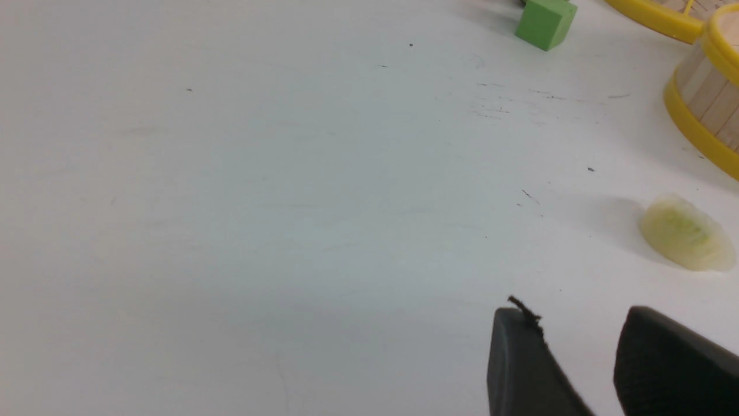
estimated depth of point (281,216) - 27.8 centimeters
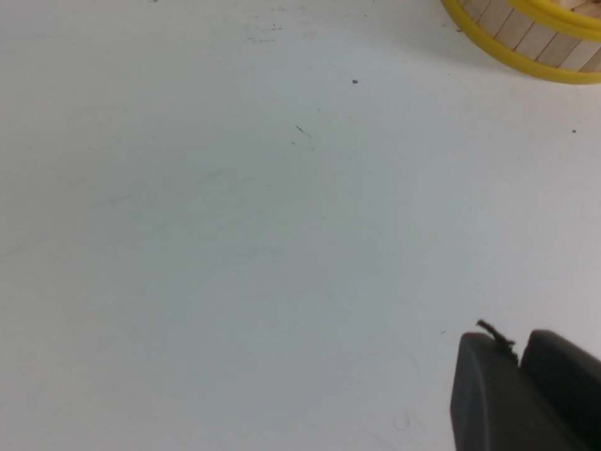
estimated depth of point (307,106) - 43.8 centimeters
